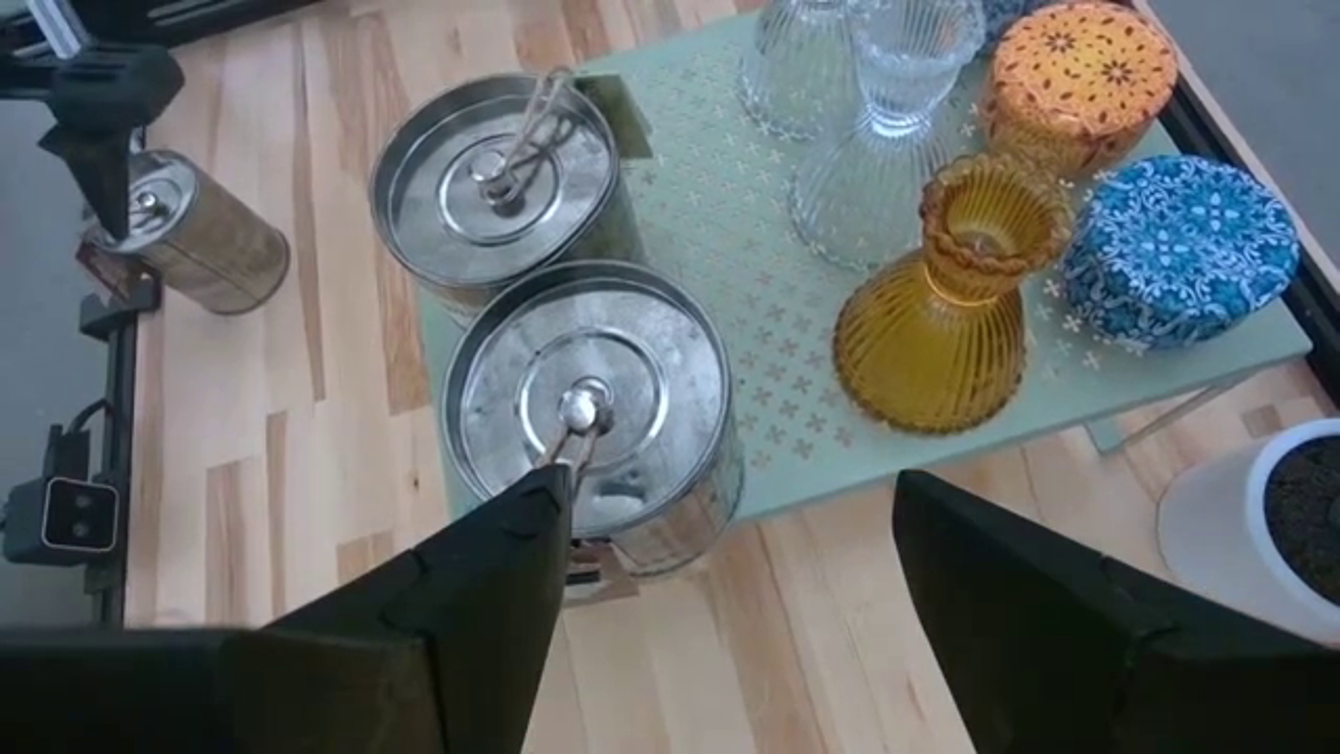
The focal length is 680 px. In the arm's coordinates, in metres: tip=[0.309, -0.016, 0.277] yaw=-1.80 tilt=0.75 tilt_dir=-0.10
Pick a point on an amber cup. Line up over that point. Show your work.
Amber cup: at (953, 315)
Going straight down, the gripper lands at: (755, 606)
Error right in the picture ≈ 0.066 m
Error up in the picture ≈ 0.071 m
Picture right, in the arm's axes = (cos(yaw), sin(yaw)) = (cos(-1.80), sin(-1.80)) = (-0.227, -0.974)
Picture up, in the arm's axes = (-sin(yaw), cos(yaw)) = (0.974, -0.227)
Move = error right × picture right + error up × picture up = 0.066 × (-0.227, -0.974) + 0.071 × (0.974, -0.227) = (0.054, -0.080) m
New position = tip + move = (0.309, -0.016) + (0.054, -0.080) = (0.363, -0.096) m
Distance to move = √(0.054² + (-0.080)²) = 0.097 m
Lined up to begin with (within 0.02 m)? 0.097 ≥ 0.02, so no
